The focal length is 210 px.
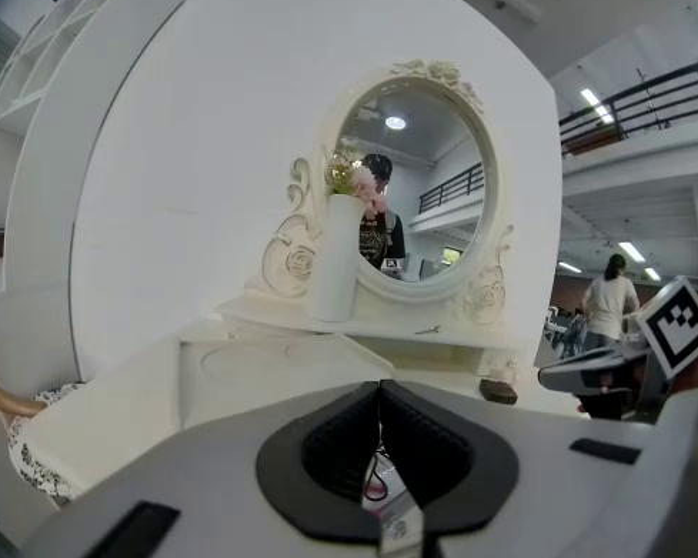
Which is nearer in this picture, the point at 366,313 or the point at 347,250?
the point at 347,250

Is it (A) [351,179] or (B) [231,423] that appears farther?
(A) [351,179]

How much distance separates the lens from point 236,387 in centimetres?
18.2

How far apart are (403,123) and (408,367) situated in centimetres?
63.3

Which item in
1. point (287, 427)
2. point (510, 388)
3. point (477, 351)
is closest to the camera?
point (287, 427)

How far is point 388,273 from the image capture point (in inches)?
20.34

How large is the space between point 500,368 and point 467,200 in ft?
1.544

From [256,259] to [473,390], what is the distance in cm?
54.3

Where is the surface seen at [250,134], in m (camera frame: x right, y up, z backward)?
(-0.244, 0.343, -0.451)

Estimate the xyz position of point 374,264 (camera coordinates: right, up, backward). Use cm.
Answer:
(6.0, 3.4, -50.8)

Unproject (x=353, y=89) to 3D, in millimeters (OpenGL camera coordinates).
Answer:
(-4, 477, -443)

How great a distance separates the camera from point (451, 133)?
1.713ft

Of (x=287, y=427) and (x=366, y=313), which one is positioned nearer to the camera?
(x=287, y=427)

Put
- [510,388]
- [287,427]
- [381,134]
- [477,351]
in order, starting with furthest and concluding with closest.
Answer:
[381,134] → [477,351] → [510,388] → [287,427]

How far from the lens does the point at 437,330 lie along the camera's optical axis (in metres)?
0.455

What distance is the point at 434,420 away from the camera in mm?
64

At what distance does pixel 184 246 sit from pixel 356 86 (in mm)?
573

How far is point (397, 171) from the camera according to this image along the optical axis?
51.7 cm

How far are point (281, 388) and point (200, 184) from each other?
51.3 cm

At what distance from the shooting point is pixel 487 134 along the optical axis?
19.33 inches

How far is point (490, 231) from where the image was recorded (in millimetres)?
518

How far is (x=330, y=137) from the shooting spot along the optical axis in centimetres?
44.7

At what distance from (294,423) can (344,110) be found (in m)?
0.589
